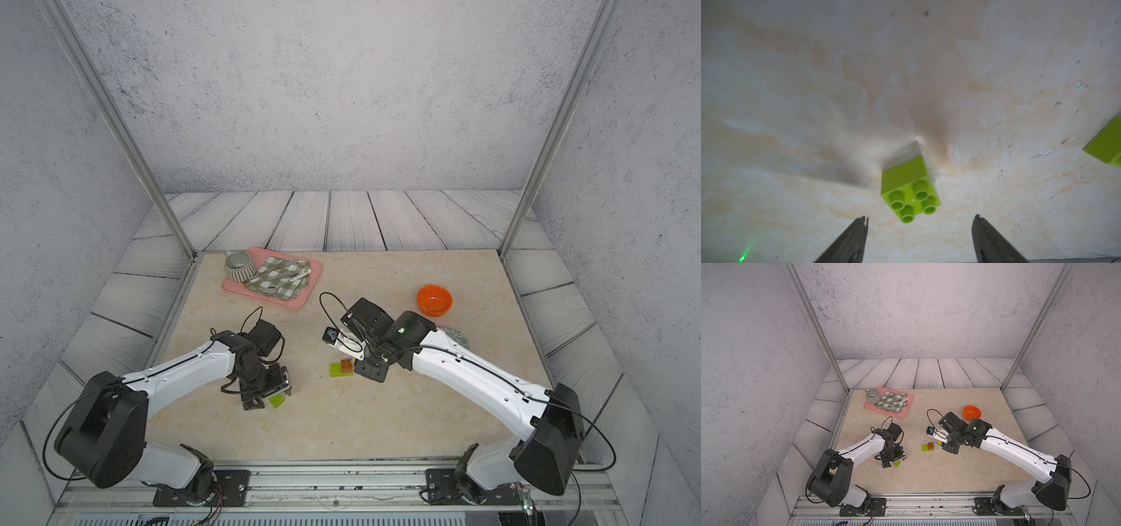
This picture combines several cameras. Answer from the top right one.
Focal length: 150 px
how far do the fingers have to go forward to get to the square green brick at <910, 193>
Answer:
About 0.6 centimetres along the axis.
